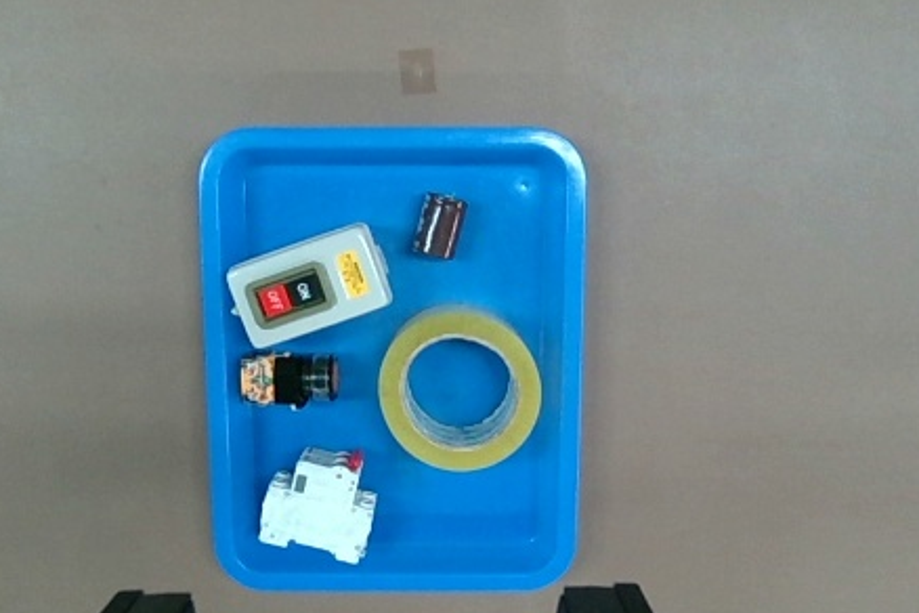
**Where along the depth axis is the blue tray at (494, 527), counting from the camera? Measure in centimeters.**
roughly 62.2 centimeters

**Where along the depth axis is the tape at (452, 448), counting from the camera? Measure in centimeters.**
roughly 56.7 centimeters

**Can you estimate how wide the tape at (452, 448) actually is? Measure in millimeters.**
roughly 108 millimeters

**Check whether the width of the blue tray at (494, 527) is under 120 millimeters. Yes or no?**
no

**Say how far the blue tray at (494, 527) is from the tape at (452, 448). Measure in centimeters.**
roughly 9.5 centimeters

